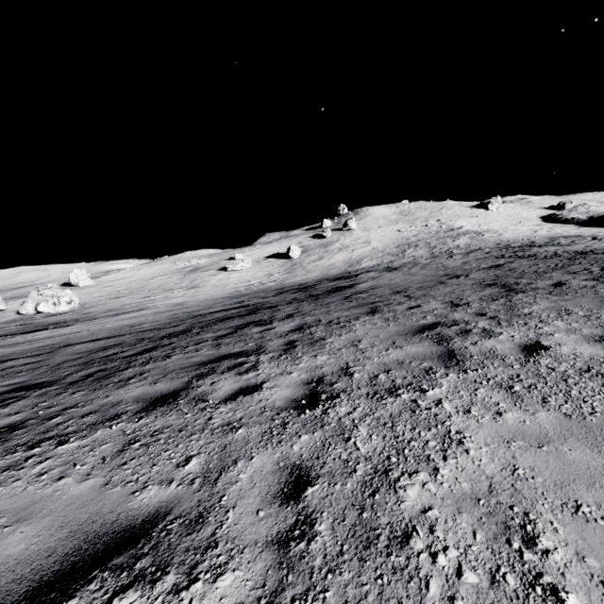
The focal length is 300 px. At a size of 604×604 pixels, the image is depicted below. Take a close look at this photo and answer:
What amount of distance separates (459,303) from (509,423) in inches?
231

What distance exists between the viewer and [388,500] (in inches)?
81.1

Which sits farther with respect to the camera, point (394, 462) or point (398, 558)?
point (394, 462)

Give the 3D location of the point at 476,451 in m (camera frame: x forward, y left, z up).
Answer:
(2.42, -1.39, -1.20)

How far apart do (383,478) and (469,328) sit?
13.9 feet

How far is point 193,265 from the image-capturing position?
5191 cm

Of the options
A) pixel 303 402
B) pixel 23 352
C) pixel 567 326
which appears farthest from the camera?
pixel 23 352

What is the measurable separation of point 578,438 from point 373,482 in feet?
5.64

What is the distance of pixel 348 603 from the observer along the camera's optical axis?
4.93ft

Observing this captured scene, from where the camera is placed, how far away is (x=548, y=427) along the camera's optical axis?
8.49 feet

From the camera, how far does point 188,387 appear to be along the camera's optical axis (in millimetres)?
4602

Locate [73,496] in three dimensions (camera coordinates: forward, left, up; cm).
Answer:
(250, 189, -161)

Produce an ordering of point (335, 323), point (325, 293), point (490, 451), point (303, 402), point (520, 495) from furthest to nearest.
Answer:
point (325, 293)
point (335, 323)
point (303, 402)
point (490, 451)
point (520, 495)

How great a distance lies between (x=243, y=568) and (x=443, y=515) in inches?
49.0

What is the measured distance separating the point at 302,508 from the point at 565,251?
22386 mm

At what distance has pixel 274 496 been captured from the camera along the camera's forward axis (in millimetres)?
2219

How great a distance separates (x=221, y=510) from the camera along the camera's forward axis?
7.10ft

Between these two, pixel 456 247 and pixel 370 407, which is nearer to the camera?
pixel 370 407

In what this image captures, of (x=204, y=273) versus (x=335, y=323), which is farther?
(x=204, y=273)

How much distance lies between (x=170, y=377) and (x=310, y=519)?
3.99 meters

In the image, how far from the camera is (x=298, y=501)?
84.6 inches

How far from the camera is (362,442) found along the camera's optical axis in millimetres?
2711

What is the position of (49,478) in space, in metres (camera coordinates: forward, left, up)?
(2.79, 2.33, -1.63)
